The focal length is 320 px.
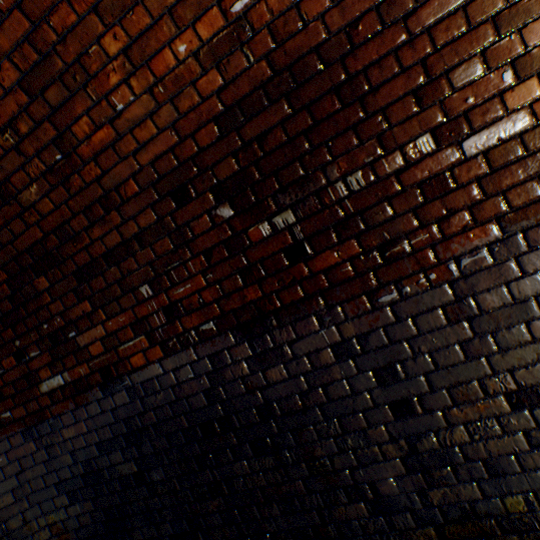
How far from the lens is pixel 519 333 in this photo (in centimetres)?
147

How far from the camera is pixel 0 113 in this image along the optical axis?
158 cm

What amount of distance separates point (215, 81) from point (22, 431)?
285 centimetres

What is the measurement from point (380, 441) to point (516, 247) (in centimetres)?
113

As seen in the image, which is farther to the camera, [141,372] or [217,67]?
[141,372]

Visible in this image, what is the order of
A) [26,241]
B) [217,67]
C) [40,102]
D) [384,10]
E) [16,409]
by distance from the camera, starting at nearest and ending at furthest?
[384,10] < [217,67] < [40,102] < [26,241] < [16,409]

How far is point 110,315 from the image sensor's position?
6.69 feet

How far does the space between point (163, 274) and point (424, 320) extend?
1412 mm

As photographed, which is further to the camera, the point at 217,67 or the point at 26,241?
the point at 26,241

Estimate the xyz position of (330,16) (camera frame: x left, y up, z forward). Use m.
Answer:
(-0.25, 1.07, 1.32)

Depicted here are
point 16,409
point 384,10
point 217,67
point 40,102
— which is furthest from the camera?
point 16,409

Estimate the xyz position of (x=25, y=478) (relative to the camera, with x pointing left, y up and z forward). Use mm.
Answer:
(1898, -1607, 2466)

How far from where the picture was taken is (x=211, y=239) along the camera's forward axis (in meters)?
1.76

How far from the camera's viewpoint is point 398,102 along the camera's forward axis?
1.40 metres

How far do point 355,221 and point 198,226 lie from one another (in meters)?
0.83

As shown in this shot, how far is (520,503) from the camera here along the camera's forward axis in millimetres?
1576

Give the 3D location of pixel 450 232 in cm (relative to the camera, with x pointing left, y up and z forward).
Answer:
(-80, 17, 147)

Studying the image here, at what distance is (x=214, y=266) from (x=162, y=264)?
330 mm

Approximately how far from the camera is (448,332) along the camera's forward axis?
1.54 metres

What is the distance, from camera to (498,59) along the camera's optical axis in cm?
129

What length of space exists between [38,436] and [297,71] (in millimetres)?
3032

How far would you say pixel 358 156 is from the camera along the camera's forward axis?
1.49m

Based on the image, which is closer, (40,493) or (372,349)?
(372,349)
